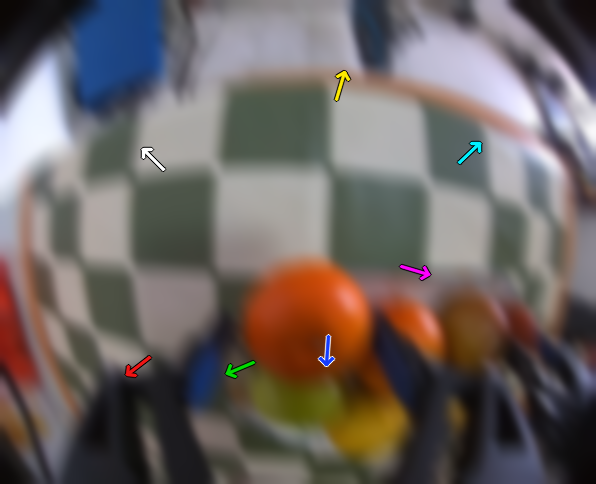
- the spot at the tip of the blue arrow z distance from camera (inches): 3.6
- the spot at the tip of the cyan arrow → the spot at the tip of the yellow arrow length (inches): 16.5
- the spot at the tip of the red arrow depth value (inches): 2.4
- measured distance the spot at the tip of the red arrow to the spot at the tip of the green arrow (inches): 3.4
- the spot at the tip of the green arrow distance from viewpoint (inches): 5.4
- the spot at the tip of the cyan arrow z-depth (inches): 5.9
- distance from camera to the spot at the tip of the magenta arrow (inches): 5.3
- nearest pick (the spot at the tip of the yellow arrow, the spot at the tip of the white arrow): spot at the tip of the white arrow
